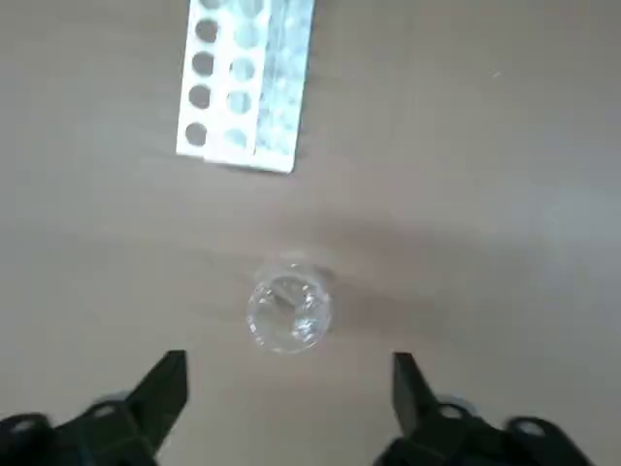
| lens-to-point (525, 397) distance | 46.6 cm |
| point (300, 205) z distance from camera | 44.1 cm |
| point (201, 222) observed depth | 44.4 cm |
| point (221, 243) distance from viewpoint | 44.6 cm |
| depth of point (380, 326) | 45.7 cm |
